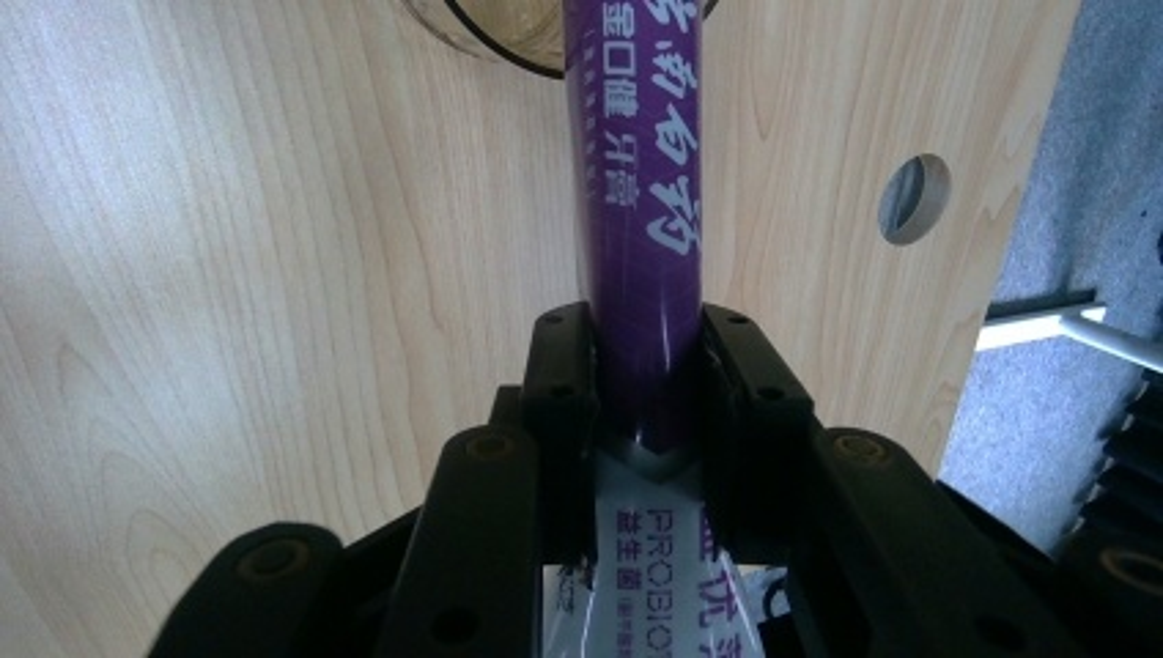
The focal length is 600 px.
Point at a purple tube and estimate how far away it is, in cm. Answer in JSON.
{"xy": [632, 39], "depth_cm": 7.9}
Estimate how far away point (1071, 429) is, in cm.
167.5
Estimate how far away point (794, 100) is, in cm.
27.2
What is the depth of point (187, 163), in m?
0.199
